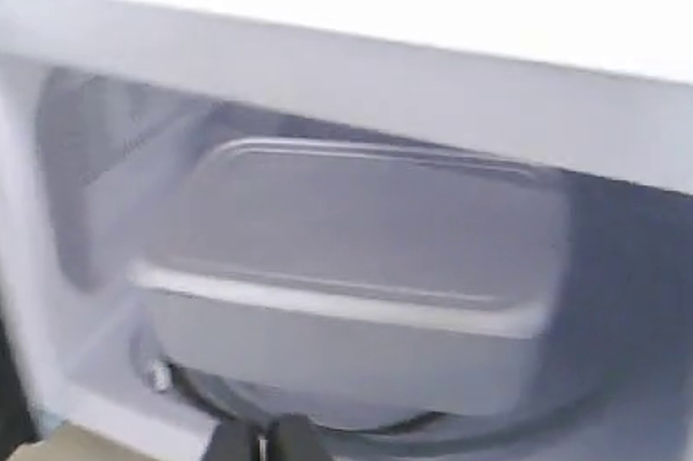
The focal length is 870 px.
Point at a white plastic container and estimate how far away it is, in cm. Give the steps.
Position in the image: (389, 274)
Opposite edges: (156, 233), (556, 300)
Span in pixels = sqrt((556 - 156)^2 + (300 - 233)^2) = 406 px
True span: about 19.3 cm
Distance = focal length * true span / span in pixels = 870 * 19.3 / 406 = 41.4 cm
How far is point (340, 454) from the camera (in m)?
0.39
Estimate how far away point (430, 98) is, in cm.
23.8
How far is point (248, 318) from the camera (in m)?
0.40
